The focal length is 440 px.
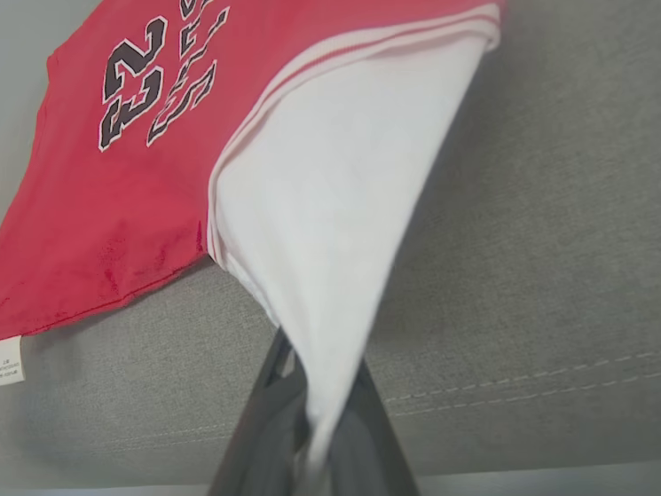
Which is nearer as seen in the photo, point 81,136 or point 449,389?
point 449,389

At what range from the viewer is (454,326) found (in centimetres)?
13.5

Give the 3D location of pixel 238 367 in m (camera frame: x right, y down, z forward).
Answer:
(-0.042, 0.054, 0.195)

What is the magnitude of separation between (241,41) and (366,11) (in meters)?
0.085

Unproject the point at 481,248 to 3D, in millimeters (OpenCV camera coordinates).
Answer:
(44, 0, 132)

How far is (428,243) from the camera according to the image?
0.143m

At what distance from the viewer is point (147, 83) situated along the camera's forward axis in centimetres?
26.3

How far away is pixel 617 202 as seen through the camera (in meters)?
0.113

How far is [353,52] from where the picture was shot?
0.133 metres

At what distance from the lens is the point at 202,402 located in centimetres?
20.7

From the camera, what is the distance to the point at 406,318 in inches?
5.71

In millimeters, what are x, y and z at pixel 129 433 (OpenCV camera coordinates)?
(-113, 104, 238)

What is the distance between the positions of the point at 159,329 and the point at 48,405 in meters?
0.139

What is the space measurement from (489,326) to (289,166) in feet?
0.241

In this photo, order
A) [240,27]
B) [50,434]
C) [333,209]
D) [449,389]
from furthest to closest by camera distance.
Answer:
[50,434] → [240,27] → [449,389] → [333,209]

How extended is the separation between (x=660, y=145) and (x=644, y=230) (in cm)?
2.2

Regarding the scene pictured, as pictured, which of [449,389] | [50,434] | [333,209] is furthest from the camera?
[50,434]

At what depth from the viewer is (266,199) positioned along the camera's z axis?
11.9 centimetres

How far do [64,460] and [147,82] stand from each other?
25.2cm

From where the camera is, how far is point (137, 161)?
249mm

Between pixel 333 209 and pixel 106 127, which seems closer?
pixel 333 209

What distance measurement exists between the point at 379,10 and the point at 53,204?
28.6 centimetres

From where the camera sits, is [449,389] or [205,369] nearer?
[449,389]
